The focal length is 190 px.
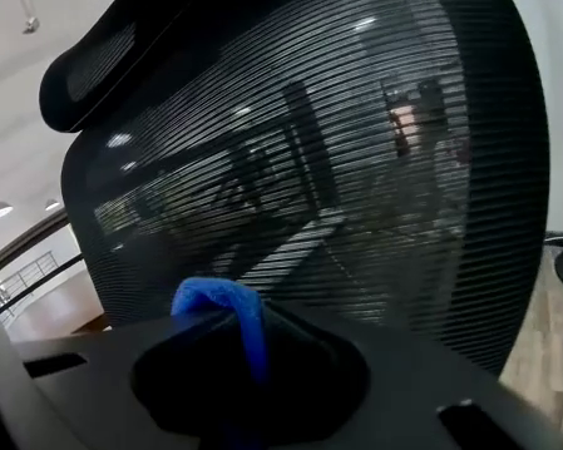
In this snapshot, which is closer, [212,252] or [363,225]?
[363,225]

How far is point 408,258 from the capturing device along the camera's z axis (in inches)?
4.48

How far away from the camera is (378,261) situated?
0.388 ft

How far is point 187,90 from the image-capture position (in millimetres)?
117

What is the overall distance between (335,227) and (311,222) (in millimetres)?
15

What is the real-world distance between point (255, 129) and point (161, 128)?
90 millimetres

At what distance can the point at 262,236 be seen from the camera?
0.134 metres

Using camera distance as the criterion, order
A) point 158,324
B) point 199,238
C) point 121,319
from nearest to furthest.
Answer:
point 158,324, point 199,238, point 121,319

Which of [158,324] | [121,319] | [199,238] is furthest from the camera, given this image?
[121,319]

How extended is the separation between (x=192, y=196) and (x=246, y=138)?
0.063 meters

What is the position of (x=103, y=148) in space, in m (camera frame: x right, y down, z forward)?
(-0.202, -0.085, 0.151)

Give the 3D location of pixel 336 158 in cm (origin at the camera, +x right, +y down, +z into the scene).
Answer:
(3.4, -3.9, 10.9)

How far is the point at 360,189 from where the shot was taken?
0.110 m

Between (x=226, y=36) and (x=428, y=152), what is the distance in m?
0.158

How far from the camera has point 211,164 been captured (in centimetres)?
12.8

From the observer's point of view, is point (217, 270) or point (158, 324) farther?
point (217, 270)

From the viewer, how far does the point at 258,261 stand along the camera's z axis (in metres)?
0.139

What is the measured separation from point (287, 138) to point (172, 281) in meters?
0.166

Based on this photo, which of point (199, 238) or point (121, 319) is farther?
point (121, 319)

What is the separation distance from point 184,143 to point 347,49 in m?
0.133

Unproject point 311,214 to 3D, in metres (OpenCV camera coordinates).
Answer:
(0.019, -0.006, 0.122)

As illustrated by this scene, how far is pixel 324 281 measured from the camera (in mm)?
129

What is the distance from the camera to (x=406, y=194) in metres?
0.104
